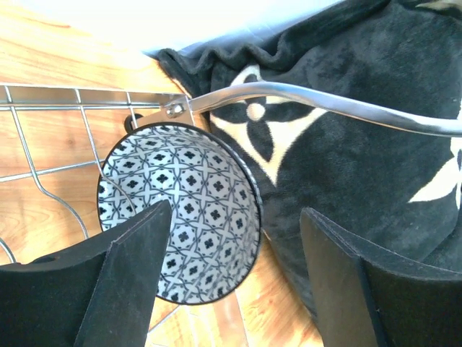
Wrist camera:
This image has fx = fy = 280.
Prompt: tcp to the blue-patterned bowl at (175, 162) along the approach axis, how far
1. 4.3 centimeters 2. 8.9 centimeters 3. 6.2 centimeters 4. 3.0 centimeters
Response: 1

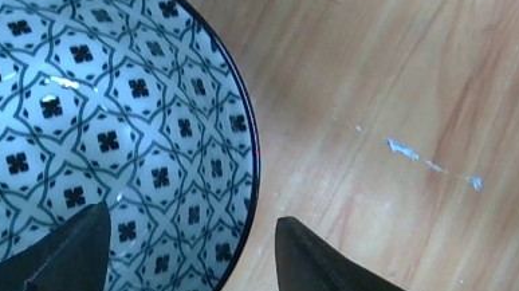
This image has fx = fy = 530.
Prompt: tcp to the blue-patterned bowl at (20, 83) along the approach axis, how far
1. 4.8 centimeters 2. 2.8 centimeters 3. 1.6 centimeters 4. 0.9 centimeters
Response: 1

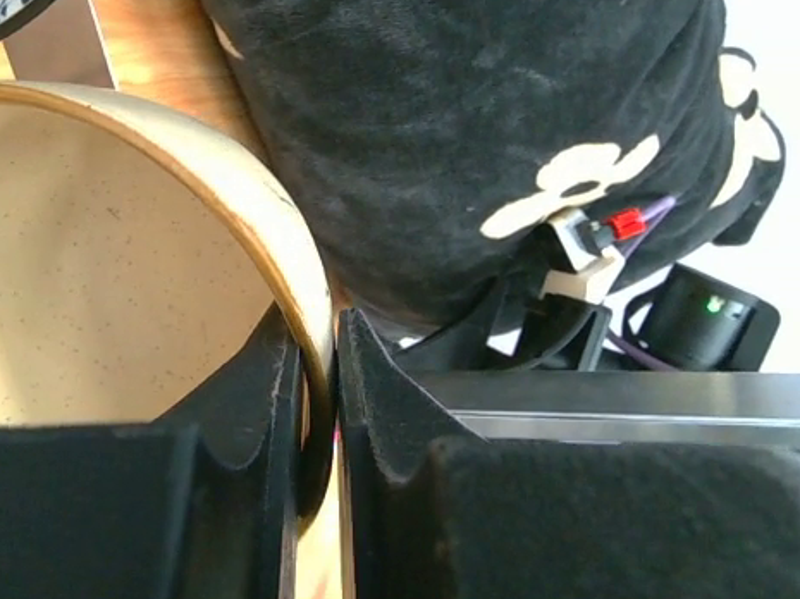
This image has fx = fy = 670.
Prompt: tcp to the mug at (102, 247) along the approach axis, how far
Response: 1.5 centimeters.

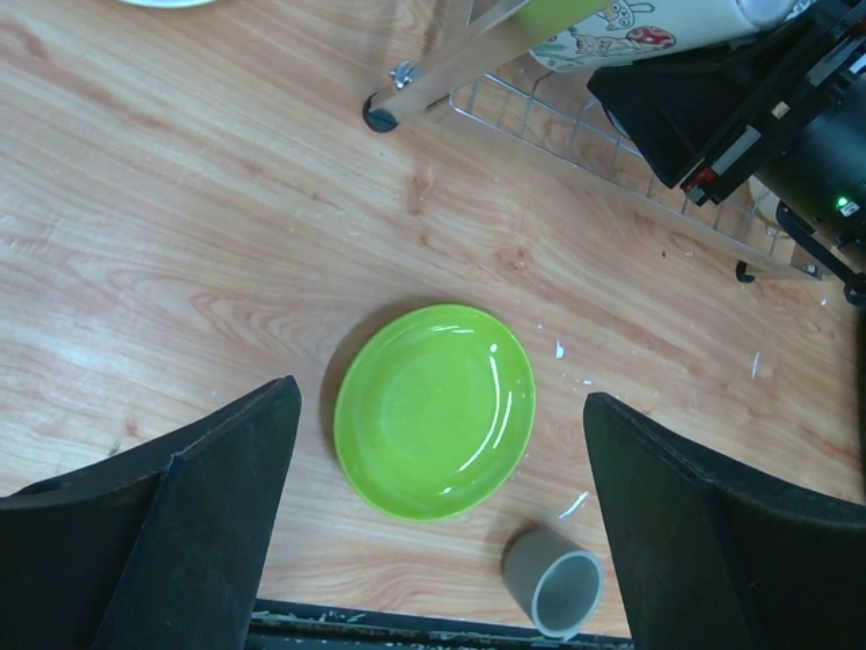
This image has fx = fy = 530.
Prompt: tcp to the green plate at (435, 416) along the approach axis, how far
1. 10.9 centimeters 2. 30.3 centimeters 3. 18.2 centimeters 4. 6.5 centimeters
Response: 1

